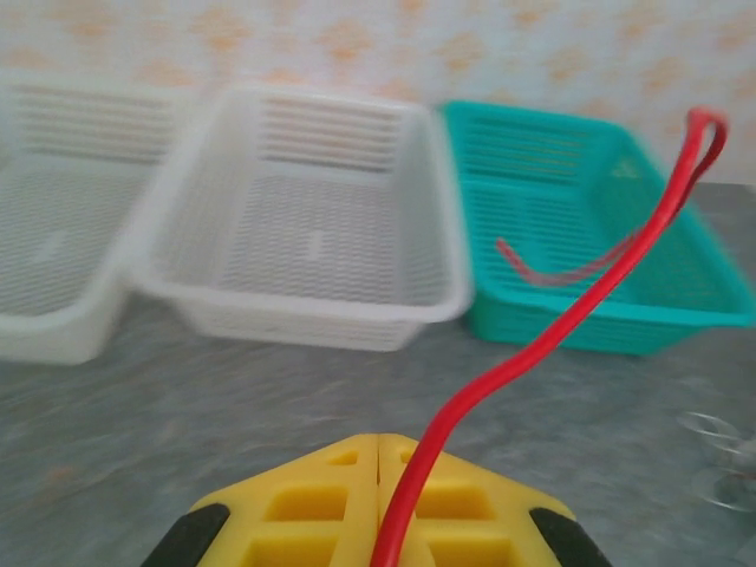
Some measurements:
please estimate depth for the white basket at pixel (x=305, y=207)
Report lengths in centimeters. 56.6
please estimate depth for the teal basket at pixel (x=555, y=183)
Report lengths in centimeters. 66.1
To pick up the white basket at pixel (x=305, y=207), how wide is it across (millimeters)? 270
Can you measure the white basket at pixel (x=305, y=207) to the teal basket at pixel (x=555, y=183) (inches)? 14.2
